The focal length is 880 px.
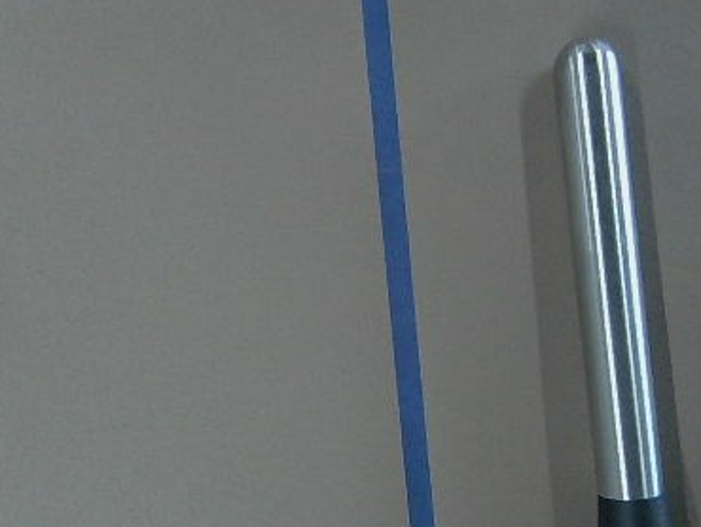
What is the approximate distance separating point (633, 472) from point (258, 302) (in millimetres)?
157

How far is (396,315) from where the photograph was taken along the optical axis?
345 millimetres

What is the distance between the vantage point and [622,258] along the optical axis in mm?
327

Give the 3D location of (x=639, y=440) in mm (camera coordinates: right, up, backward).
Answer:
(108, -66, -323)

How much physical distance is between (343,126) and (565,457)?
0.157 m

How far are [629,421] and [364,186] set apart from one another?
13.5cm

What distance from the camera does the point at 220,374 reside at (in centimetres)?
34.5

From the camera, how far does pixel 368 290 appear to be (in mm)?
345

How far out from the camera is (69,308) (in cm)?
34.6

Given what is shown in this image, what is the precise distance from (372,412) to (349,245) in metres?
0.066

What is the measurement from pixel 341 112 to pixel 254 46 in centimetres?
4.2

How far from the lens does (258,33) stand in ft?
1.139

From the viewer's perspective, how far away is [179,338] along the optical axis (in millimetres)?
346

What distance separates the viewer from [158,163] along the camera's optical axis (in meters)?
0.347

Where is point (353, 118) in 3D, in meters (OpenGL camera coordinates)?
(0.001, 0.056, -0.346)

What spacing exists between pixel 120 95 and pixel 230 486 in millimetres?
157

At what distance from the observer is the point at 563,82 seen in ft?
1.095

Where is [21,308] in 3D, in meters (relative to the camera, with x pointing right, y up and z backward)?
(-0.127, -0.018, -0.347)
